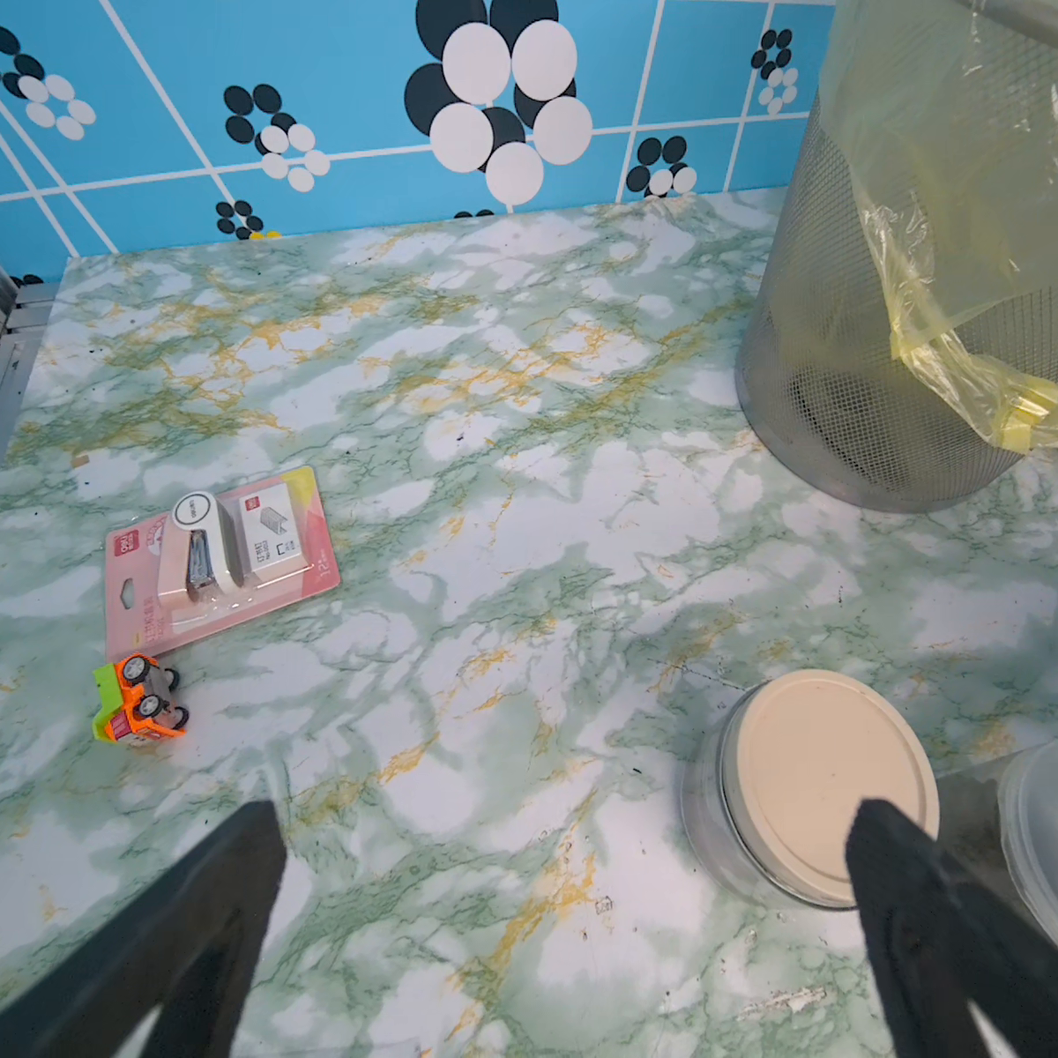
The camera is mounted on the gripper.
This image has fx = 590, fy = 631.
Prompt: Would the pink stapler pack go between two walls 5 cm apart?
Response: No.

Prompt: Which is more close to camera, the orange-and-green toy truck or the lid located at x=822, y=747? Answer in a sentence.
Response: Looking at the orange-and-green toy truck and the lid located at x=822, y=747, the camera sits closer to the lid.

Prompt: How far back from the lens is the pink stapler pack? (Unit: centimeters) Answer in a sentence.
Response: The pink stapler pack appears at a camera distance of 37.9 cm.

